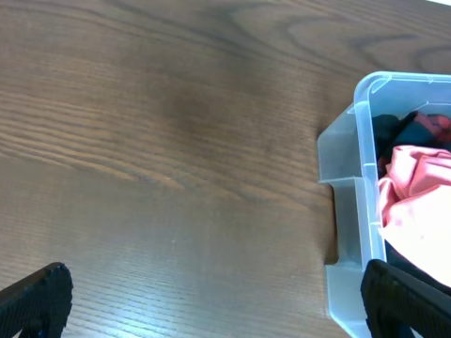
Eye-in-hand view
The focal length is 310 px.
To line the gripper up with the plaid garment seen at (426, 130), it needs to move 22.4 cm to the right.
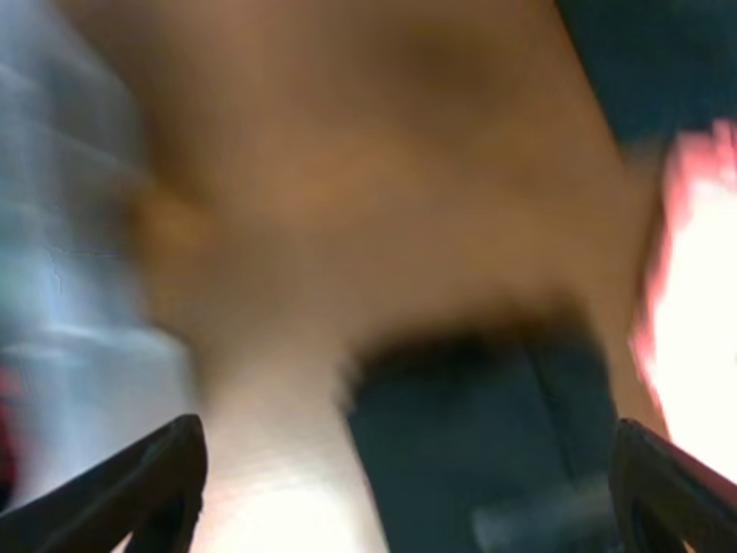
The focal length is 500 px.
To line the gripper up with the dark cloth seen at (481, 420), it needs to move 3.7 cm to the right.
